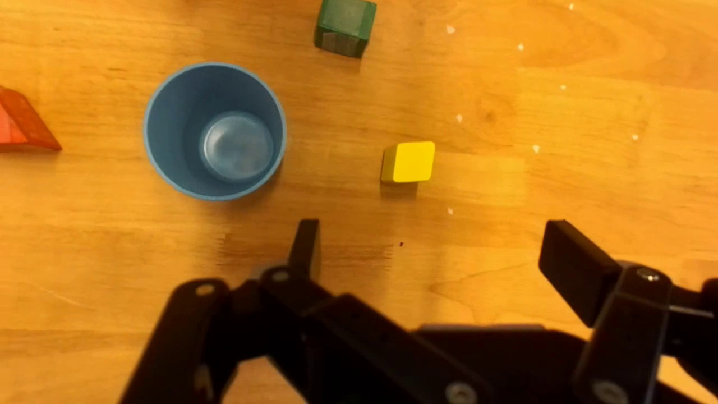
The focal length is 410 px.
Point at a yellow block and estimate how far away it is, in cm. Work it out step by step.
Pixel: (414, 161)
Edge pixels: (382, 162), (433, 162)
Size in the image = 433 - 382 = 51 px
Physical size: about 4.1 cm
Depth = focal length * physical size / size in the image = 410 * 4.1 / 51 = 33.0 cm
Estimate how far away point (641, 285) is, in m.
0.112
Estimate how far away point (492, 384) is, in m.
0.080
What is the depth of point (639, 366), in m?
0.075
